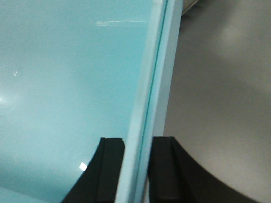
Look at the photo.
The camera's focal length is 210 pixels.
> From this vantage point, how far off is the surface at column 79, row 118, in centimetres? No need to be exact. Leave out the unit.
18
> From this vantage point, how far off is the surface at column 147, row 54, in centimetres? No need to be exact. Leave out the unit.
12
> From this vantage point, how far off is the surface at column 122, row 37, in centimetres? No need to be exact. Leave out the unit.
20
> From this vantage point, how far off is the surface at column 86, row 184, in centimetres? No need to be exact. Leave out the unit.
7
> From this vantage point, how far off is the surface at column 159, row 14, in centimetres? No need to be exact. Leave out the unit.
12
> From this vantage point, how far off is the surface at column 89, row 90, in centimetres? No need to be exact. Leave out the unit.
19
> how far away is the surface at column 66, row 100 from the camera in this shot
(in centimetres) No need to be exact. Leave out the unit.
19
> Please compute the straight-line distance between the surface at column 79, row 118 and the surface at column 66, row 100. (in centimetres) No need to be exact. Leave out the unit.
2
